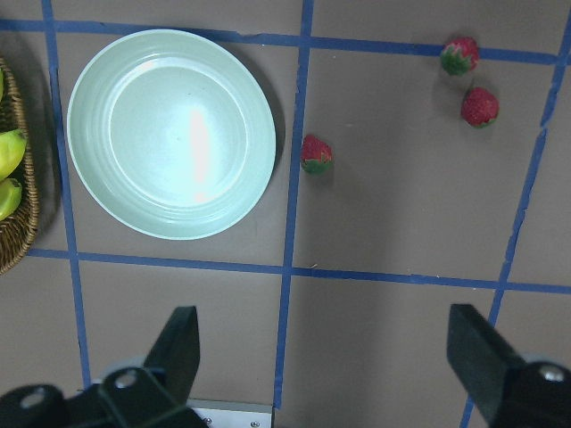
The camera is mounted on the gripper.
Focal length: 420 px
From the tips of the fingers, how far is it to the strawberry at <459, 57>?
29.4 centimeters

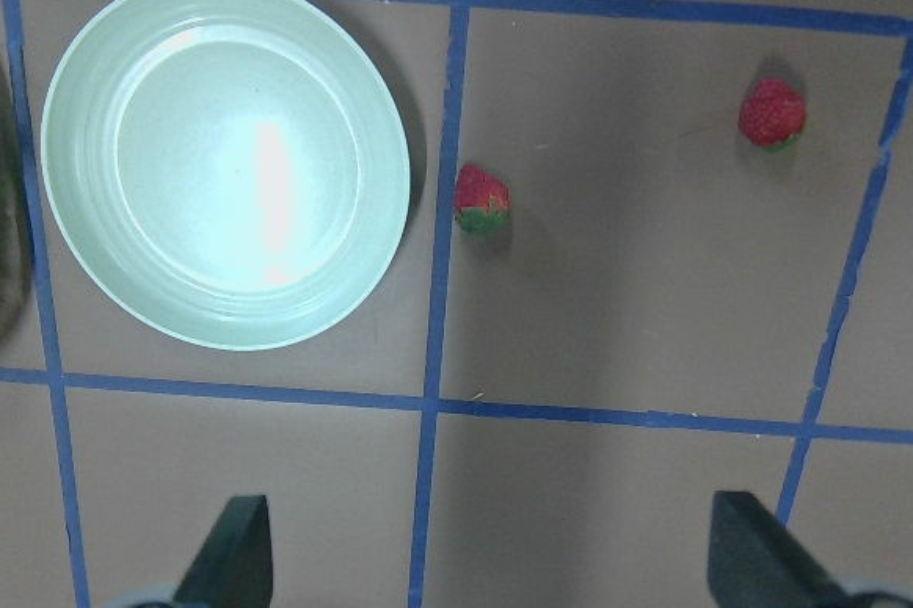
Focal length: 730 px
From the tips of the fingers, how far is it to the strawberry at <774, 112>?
29.9 centimeters

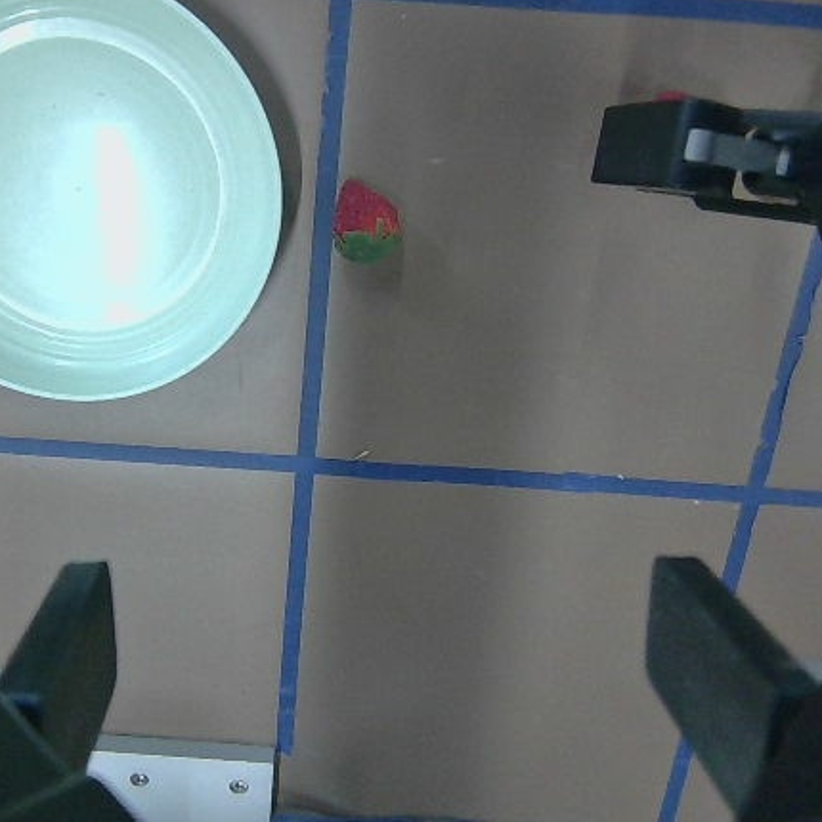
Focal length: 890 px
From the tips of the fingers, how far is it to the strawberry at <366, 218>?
26.2 centimeters

